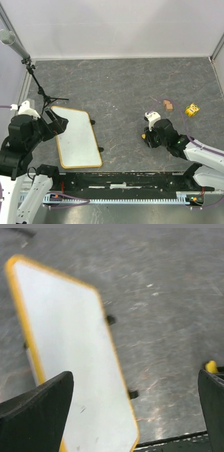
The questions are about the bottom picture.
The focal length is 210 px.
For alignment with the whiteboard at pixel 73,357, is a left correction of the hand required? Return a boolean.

True

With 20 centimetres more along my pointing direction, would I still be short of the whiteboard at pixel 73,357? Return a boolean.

False

